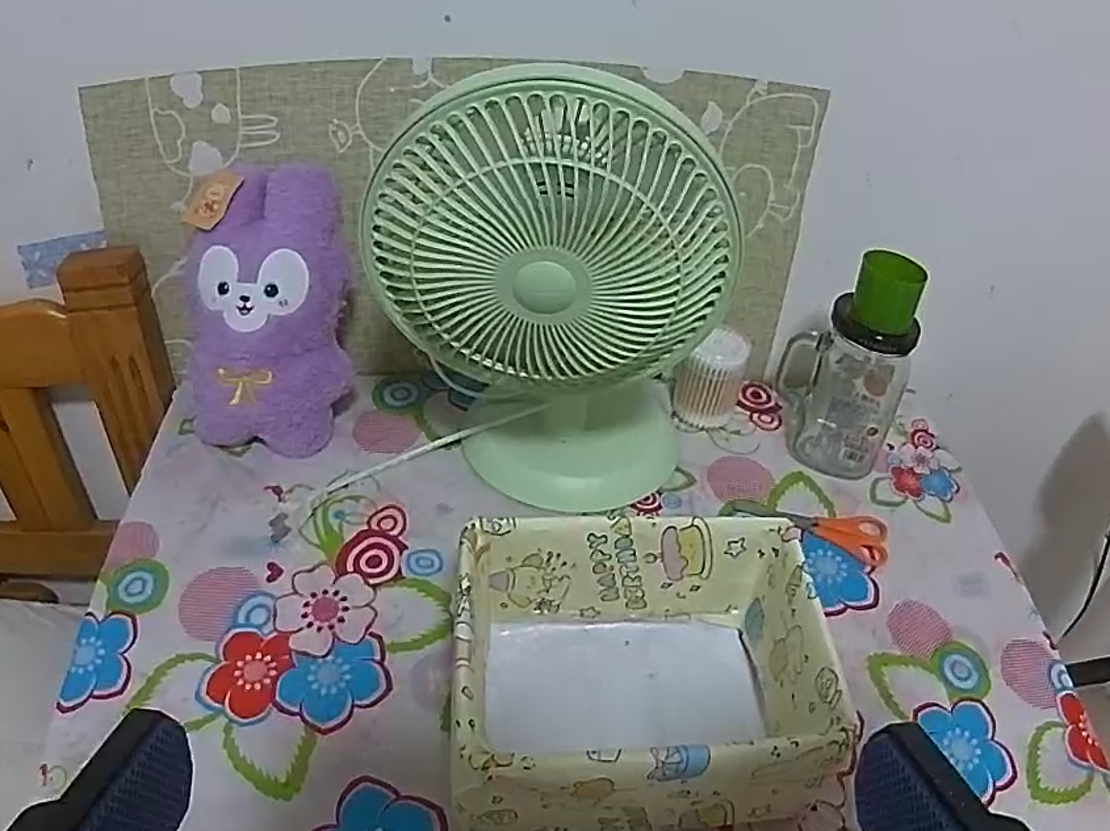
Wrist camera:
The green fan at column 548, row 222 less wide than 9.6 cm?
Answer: no
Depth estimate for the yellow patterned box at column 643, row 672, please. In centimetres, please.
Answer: It's roughly 49.0 cm from the lens.
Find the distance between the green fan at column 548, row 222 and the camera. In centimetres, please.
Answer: I'd estimate 40.0 cm.
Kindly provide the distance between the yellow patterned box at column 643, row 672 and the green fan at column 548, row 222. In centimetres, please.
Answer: ~27.5 cm
